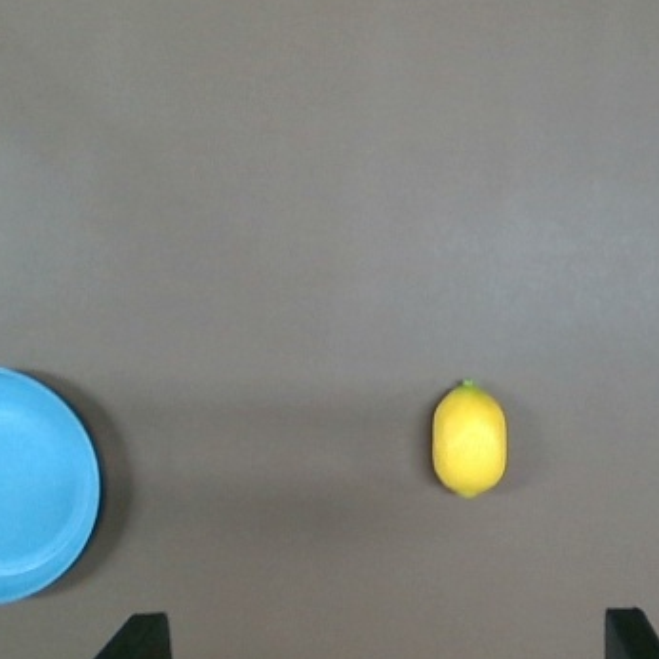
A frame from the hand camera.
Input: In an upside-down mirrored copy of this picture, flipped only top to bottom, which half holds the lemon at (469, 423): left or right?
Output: right
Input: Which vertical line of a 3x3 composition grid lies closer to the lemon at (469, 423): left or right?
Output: right
